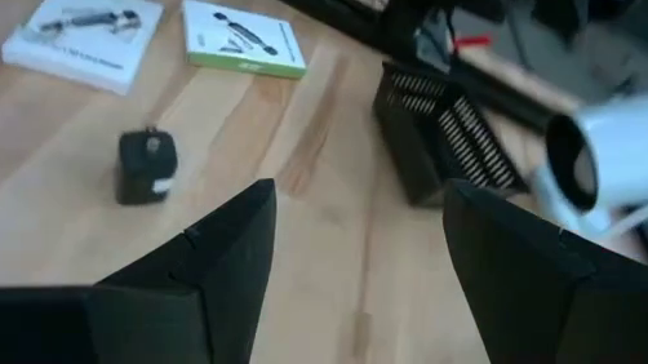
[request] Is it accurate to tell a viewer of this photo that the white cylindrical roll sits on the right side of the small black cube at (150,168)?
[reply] yes
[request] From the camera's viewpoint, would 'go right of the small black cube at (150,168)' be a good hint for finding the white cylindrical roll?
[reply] yes
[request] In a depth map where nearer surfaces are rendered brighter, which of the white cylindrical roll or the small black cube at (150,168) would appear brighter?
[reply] the small black cube
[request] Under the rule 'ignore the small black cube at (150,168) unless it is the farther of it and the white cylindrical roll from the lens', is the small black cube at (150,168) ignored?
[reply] yes
